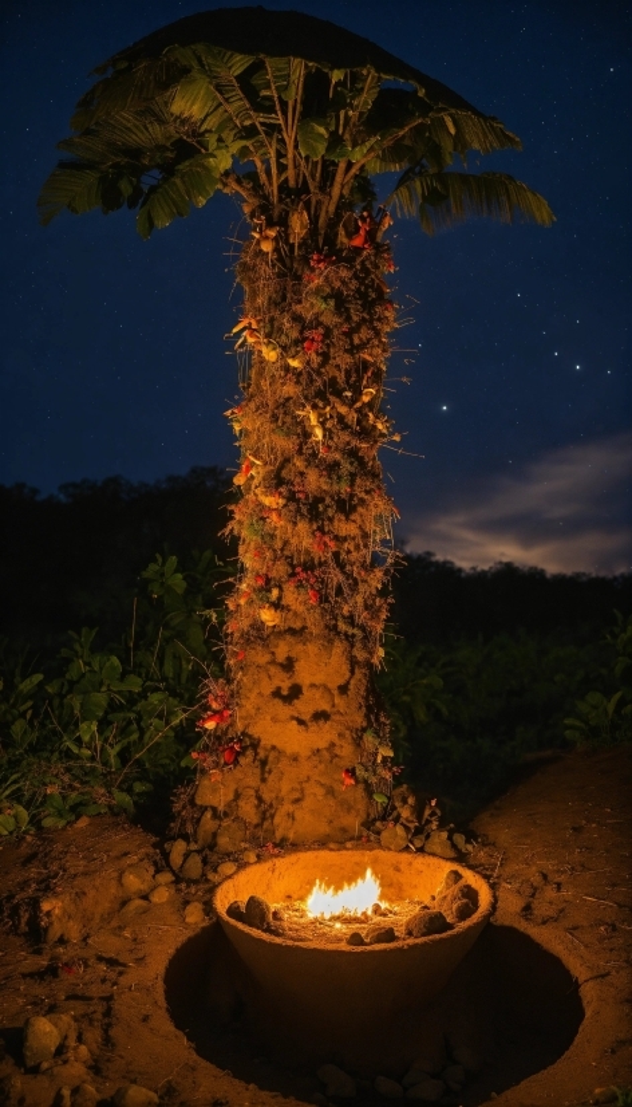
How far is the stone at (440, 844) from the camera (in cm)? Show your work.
Edge pixels: (424, 850), (456, 850)
Physical size ~ 16.8 cm
Apparent size = 456 - 424 = 32 px
Focal length ~ 920 px
Depth = focal length * physical size / apparent size = 920 * 16.8 / 32 = 483.0 cm
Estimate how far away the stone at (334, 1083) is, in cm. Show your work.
Edge pixels: (319, 1080), (354, 1080)
Physical size ~ 13.6 cm
Apparent size = 354 - 319 = 35 px
Depth = focal length * physical size / apparent size = 920 * 13.6 / 35 = 357.5 cm
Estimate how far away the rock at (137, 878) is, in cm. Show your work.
Edge pixels: (139, 862), (138, 896)
Physical size ~ 16.5 cm
Apparent size = sqrt((139 - 138)**2 + (896 - 862)**2) = 34 px
Depth = focal length * physical size / apparent size = 920 * 16.5 / 34 = 446.5 cm
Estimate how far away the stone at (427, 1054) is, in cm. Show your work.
Edge pixels: (410, 1054), (446, 1054)
Physical size ~ 14.8 cm
Apparent size = 446 - 410 = 36 px
Depth = focal length * physical size / apparent size = 920 * 14.8 / 36 = 378.2 cm
